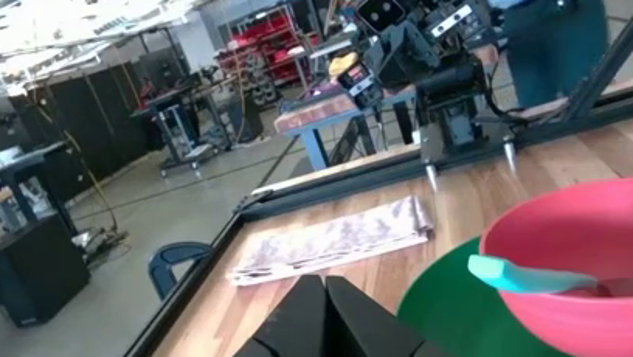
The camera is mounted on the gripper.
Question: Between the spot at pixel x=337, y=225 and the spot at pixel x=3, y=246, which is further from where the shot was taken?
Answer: the spot at pixel x=3, y=246

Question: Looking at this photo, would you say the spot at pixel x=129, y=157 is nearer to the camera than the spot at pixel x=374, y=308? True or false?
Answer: false

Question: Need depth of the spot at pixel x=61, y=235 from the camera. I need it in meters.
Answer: 3.52 m

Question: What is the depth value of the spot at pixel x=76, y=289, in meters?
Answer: 3.50 m

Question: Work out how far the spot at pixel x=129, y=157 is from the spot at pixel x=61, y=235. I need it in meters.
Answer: 1.89 m

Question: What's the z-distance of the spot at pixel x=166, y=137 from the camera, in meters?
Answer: 5.29 m

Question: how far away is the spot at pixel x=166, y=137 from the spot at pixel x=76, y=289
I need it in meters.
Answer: 2.19 m

